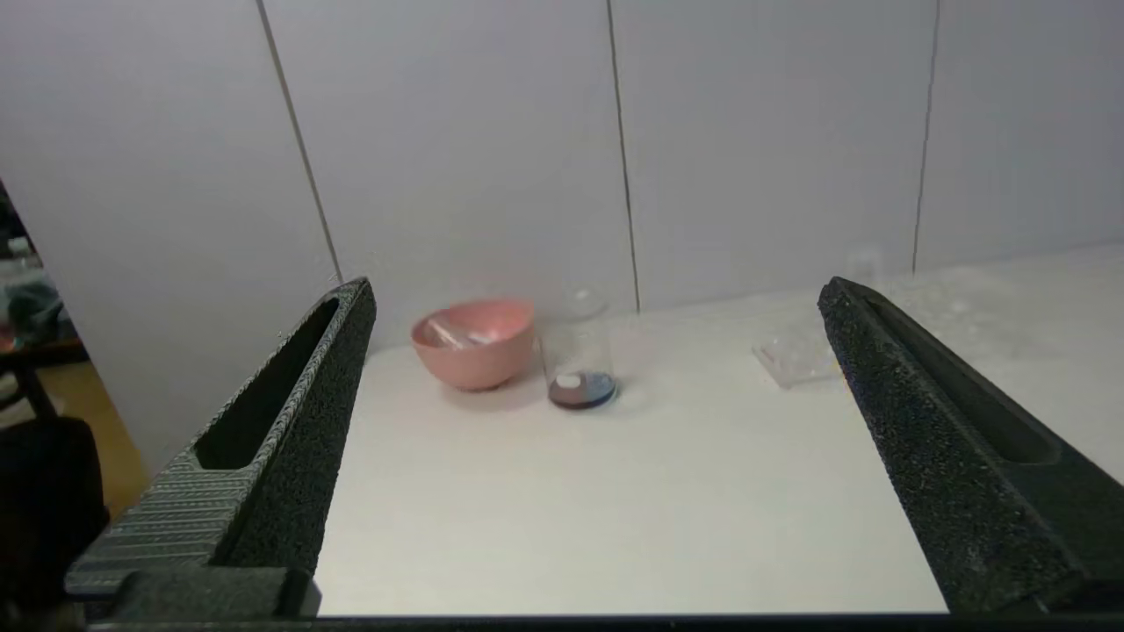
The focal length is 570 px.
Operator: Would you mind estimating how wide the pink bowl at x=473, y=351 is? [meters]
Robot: The pink bowl at x=473, y=351: about 0.133 m.
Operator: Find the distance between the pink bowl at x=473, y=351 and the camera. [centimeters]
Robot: I'd estimate 60.2 cm.
